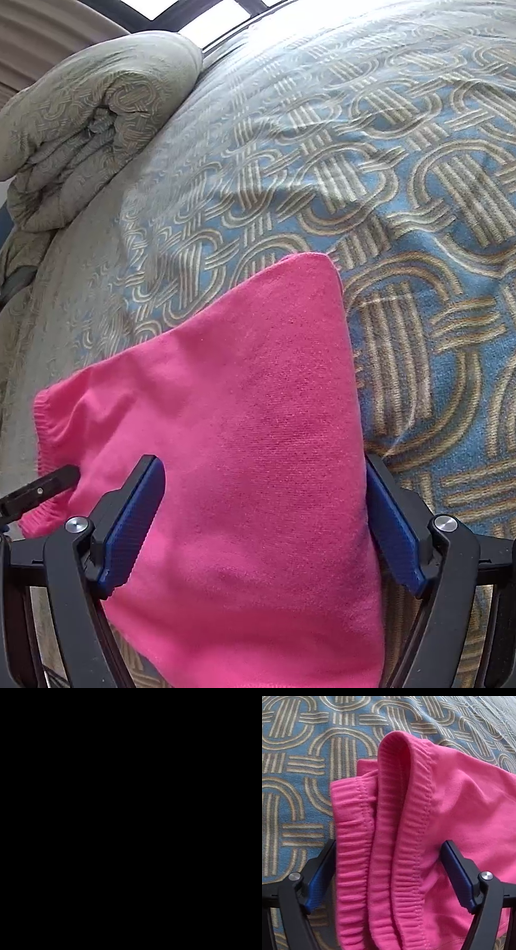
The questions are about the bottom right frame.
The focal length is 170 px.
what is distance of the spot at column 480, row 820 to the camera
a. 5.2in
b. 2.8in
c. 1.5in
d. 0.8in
a
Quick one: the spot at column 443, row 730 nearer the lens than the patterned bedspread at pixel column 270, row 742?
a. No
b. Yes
a
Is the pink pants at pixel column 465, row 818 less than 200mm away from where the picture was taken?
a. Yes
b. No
a
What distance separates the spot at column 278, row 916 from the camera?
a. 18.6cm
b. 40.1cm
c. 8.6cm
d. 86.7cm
c
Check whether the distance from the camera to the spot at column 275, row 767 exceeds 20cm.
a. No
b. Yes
a
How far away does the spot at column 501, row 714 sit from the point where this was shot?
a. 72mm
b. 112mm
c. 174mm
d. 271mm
d
